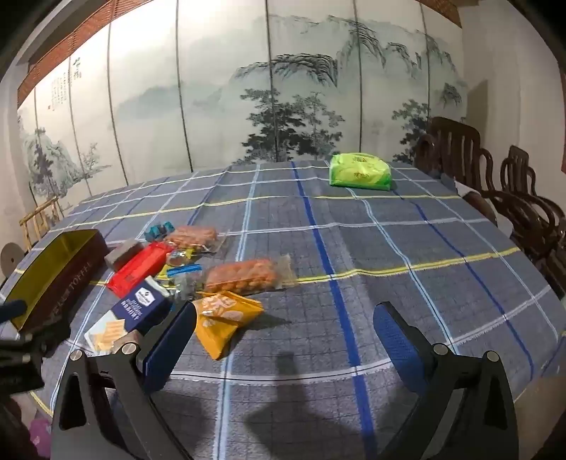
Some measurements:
How much deeper does the point at column 232, row 136 sit in the image than the point at column 387, row 313? Don't use digits.
ninety-seven centimetres
How much deeper does the point at column 289, row 271 sit in the image than the point at column 345, row 316? Don't use digits.
six centimetres
How much deeper does the point at column 139, row 146 sit in the image than the point at column 168, row 70? Don't use digits.
twenty-two centimetres
Estimate depth: the point at column 411, row 108. Don't use digits.
one hundred one centimetres
Not the pixel distance, the real one: how far is the point at column 139, row 146 from the point at column 411, row 108? Don't use digits.
one hundred seventy-one centimetres
What is the true 3D distance from the point at column 168, row 70 to the point at column 289, row 271? Don't use digits.
one hundred twenty-nine centimetres
